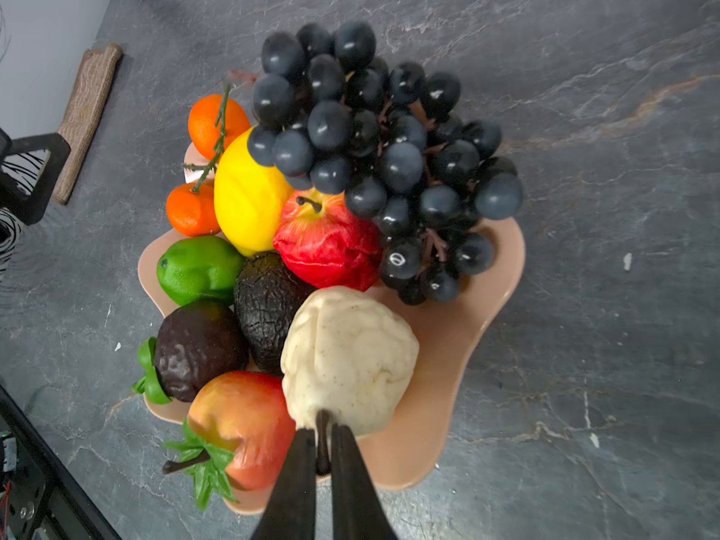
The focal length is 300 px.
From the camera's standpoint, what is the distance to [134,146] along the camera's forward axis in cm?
37.4

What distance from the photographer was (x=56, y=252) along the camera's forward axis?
15.38 inches

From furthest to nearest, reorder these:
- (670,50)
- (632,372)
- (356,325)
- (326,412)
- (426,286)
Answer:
(670,50) → (632,372) → (426,286) → (356,325) → (326,412)

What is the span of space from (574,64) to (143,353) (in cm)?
32.5

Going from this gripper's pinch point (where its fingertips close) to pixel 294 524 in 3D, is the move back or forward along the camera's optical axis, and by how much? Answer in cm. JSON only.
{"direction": "back", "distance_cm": 3.6}

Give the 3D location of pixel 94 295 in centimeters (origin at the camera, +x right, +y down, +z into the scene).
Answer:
(-33.4, 3.1, 33.9)

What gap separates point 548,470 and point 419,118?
18.4 cm

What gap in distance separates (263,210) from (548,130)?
0.19 meters

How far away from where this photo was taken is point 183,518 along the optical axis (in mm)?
237

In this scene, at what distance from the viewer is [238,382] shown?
149mm

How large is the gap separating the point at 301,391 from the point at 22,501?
0.44 m

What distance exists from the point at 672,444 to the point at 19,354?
0.67 meters

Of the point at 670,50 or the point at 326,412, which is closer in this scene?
the point at 326,412

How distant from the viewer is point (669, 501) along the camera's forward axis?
0.16 m

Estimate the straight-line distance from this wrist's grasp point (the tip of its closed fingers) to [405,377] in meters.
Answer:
0.04

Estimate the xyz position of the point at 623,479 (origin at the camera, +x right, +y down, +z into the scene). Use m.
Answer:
(0.126, 0.095, 0.166)

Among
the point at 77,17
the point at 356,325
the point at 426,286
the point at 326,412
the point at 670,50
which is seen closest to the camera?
the point at 326,412

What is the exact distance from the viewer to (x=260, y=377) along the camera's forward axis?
158 millimetres

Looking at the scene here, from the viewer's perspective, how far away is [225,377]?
152 millimetres

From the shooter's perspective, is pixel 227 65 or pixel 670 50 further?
pixel 227 65

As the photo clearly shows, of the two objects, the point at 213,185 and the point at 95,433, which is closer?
the point at 213,185

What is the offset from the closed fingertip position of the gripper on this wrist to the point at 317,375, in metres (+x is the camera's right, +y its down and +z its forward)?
(-0.002, -0.014, 0.016)

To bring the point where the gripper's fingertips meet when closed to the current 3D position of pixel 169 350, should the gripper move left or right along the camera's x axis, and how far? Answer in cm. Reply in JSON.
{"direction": "left", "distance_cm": 9.7}

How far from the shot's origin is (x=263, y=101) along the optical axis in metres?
0.12

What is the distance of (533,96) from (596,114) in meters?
0.04

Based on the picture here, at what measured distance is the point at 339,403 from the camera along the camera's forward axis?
0.344ft

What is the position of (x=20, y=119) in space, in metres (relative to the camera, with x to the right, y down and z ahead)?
(-0.605, -0.253, 0.462)
